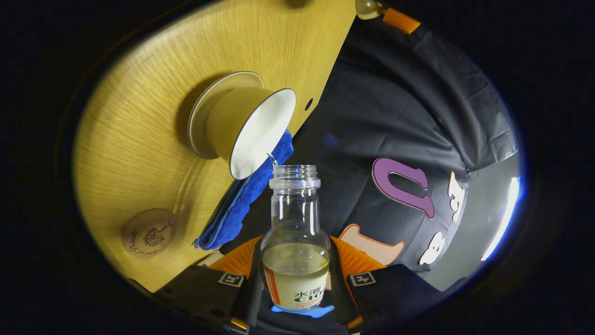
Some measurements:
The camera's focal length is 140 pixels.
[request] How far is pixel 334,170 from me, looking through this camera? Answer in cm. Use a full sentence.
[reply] The z-distance from the camera to pixel 334,170 is 58.0 centimetres.
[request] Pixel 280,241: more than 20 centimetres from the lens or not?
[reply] No.
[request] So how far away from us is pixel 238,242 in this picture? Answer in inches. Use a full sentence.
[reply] The range from the camera to pixel 238,242 is 18.0 inches.
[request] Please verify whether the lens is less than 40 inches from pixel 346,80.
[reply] Yes.
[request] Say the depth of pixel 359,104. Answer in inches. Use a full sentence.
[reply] The depth of pixel 359,104 is 20.0 inches.
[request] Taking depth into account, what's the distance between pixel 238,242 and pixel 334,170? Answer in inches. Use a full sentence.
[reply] From pixel 238,242 to pixel 334,170 it is 20.3 inches.
